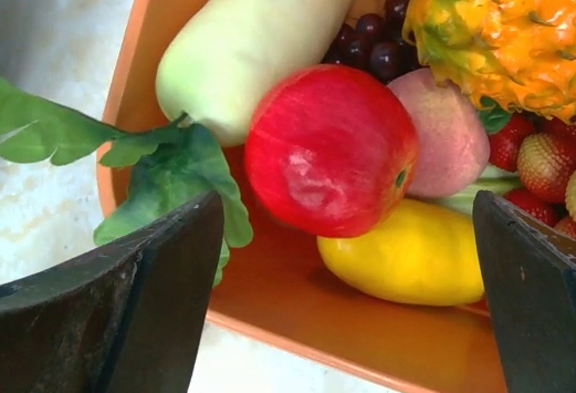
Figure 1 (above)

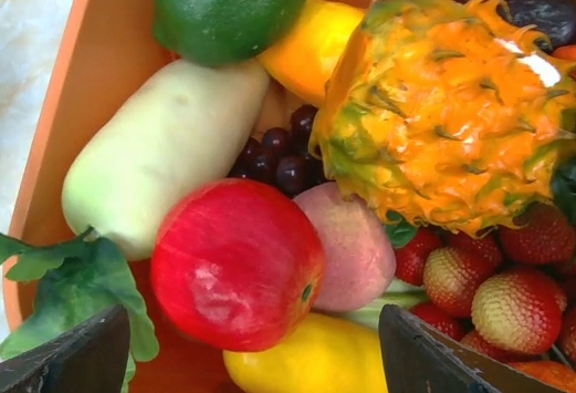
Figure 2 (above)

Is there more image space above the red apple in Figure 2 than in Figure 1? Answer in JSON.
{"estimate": "yes"}
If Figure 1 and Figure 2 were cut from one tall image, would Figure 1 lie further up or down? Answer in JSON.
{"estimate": "down"}
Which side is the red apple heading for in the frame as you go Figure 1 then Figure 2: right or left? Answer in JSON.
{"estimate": "left"}
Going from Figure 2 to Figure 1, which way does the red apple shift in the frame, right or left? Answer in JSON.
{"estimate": "right"}
